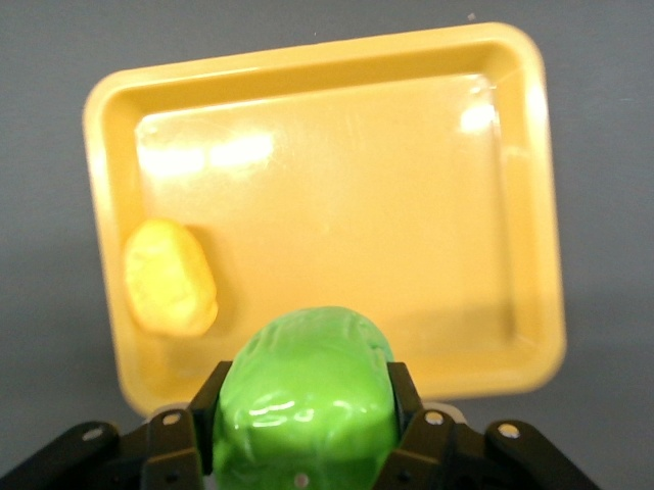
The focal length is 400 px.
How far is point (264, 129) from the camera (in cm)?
31.0
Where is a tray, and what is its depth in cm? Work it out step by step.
Position in the image: (369, 176)
Endpoints: (101, 252), (554, 201)
Span in the image = √((554 - 101)² + (252 - 201)²) = 456 px
Actual span ≈ 33.8 cm
Depth = focal length × actual span / span in the image = 400 × 33.8 / 456 = 29.6 cm
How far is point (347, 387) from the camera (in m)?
0.12
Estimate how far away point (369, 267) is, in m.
0.31
